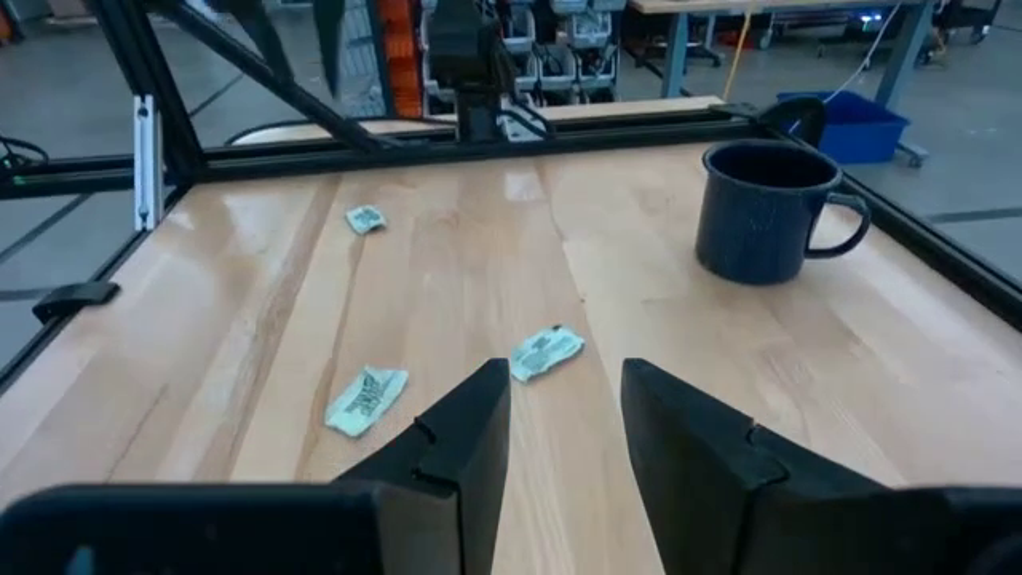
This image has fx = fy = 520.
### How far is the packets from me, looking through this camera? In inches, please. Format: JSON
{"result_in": 13.3}

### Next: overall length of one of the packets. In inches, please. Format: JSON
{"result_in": 2.1}

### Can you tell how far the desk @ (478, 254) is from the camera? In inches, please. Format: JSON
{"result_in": 18.7}

